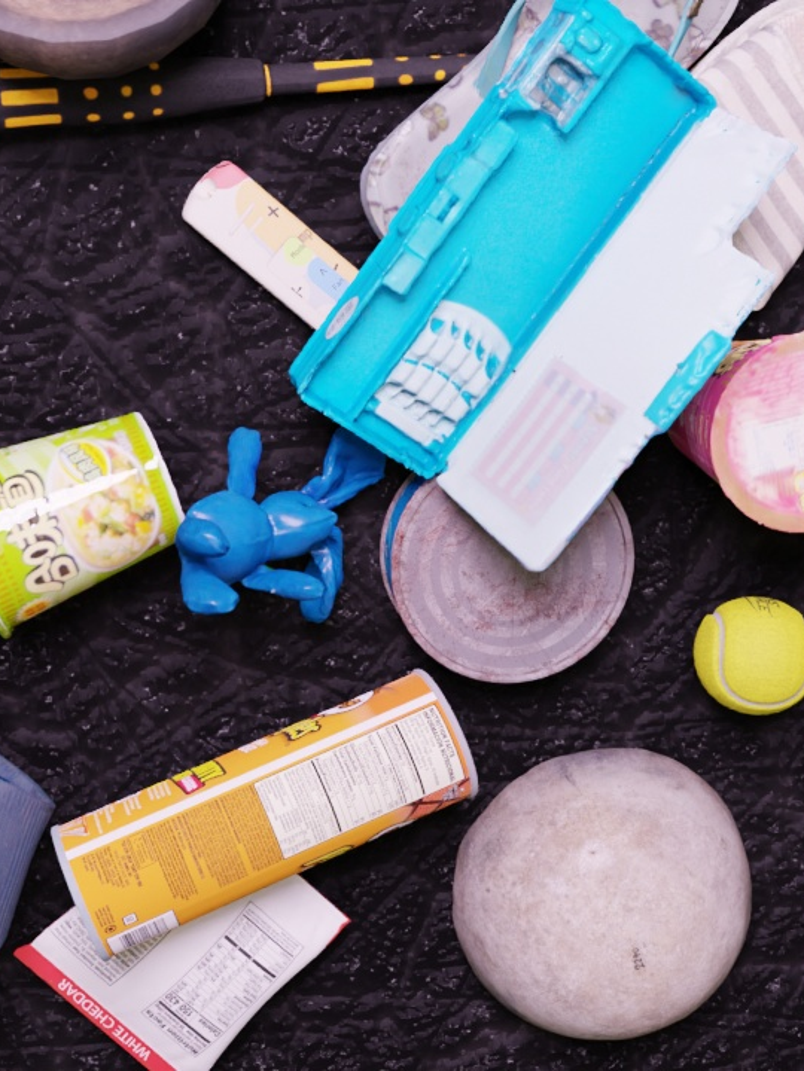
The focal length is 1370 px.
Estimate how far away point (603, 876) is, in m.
0.734
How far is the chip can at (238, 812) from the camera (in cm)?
73.0
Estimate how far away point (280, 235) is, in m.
0.706
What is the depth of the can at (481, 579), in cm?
74.2
